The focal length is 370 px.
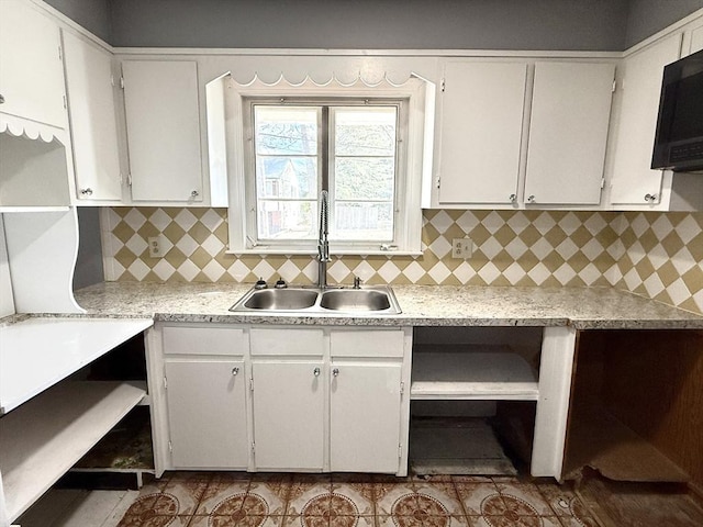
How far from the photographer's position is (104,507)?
67.1 inches

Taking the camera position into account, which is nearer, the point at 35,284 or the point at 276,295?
the point at 35,284

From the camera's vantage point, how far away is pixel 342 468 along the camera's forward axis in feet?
6.01

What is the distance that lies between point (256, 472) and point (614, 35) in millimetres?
2898

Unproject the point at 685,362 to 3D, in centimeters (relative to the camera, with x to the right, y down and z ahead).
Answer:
(154, 46, 172)

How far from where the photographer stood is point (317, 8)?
6.38ft

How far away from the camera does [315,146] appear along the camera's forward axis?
224 centimetres

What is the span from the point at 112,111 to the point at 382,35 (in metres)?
1.43

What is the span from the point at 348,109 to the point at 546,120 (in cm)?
106

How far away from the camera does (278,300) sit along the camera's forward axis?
2.18 m

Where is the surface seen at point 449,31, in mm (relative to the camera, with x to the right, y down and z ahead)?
(510, -1206, 1944)

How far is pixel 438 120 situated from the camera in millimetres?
1909

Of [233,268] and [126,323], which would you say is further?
[233,268]

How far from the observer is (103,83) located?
1815 millimetres

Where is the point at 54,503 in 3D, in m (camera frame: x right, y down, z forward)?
(-1.36, 1.10, 1.72)

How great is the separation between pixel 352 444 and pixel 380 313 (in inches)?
26.0

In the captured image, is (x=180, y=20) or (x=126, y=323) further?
(x=180, y=20)

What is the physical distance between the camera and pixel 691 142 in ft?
4.64

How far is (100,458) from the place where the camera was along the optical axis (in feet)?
5.97

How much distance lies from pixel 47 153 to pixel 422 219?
1837mm

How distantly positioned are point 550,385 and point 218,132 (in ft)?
7.06
